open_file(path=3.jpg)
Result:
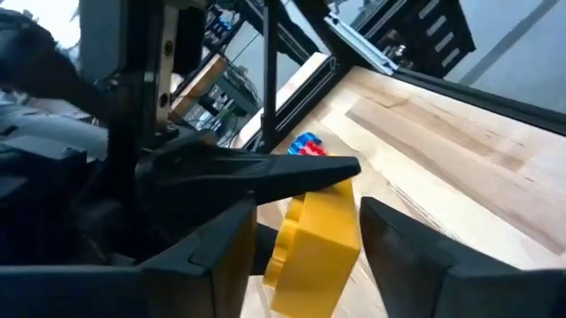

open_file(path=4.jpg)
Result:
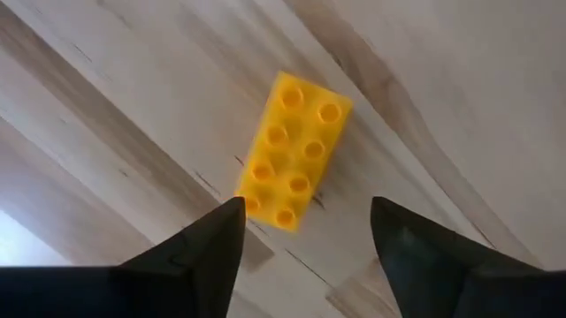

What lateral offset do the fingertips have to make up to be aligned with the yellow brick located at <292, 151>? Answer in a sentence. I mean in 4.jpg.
That's 0.3 in to the left.

